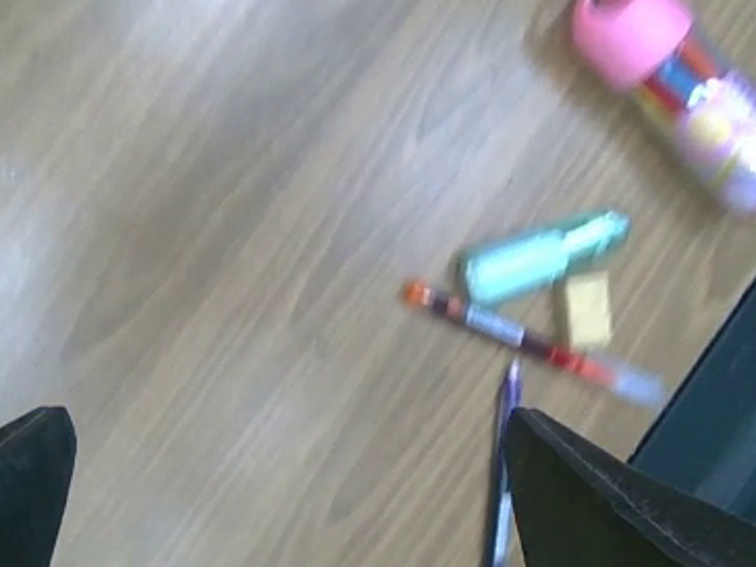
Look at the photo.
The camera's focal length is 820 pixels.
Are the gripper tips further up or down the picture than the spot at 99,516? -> The gripper tips are further up in the picture.
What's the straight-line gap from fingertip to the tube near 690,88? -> It measures 0.286 meters.
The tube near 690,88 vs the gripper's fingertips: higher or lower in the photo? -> The tube near 690,88 is higher in the photo.
